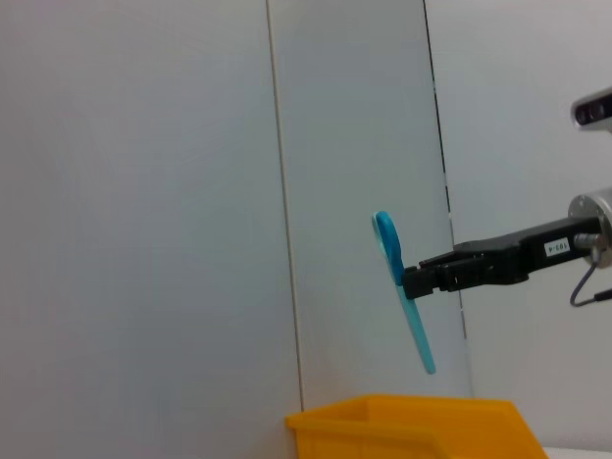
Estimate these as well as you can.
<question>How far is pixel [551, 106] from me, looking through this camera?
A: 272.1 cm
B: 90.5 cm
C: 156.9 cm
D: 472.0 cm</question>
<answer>B</answer>
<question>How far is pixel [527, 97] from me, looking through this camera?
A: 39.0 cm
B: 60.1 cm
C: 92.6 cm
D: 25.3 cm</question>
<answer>C</answer>
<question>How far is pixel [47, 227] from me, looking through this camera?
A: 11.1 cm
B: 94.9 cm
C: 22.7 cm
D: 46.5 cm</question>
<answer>D</answer>
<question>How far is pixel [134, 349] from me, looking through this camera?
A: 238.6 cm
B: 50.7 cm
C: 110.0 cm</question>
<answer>B</answer>
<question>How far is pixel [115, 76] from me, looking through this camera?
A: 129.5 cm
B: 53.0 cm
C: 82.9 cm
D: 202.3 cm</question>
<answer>B</answer>
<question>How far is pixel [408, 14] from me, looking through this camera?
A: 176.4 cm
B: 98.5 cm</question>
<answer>B</answer>
